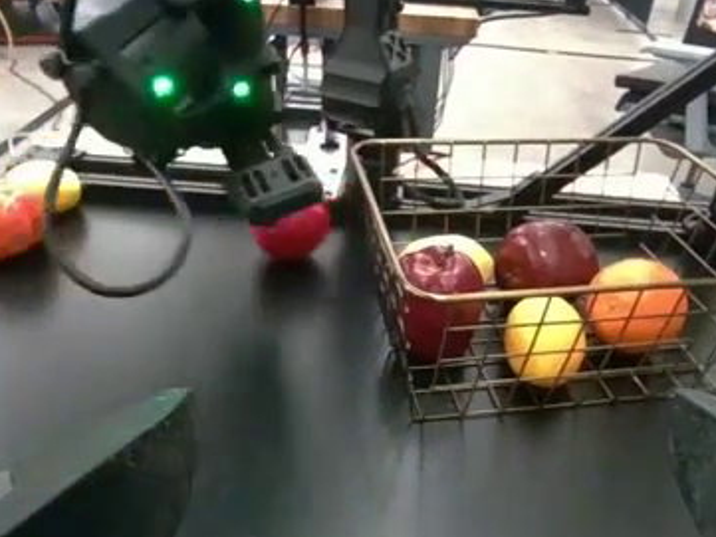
How far apart sideways are the gripper tips and the apple at (546, 256), and in what direction? Measure in centimetres. Use signs: + is left. -> -11.4
